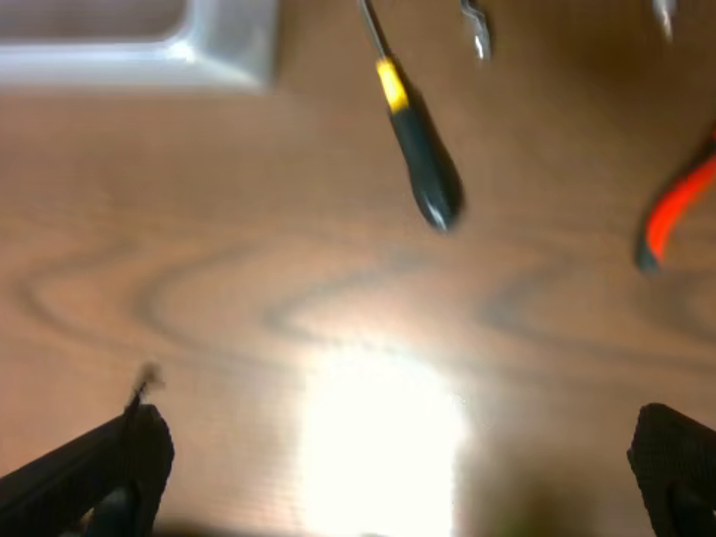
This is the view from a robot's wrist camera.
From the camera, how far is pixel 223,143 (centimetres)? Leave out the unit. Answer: 31.8
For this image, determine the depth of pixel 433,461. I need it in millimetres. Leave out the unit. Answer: 305
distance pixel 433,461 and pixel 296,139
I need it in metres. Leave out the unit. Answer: 0.221
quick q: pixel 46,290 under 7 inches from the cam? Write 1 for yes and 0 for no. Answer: 0
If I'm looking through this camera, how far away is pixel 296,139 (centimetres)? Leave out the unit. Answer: 30.6
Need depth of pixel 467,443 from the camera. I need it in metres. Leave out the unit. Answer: 0.298
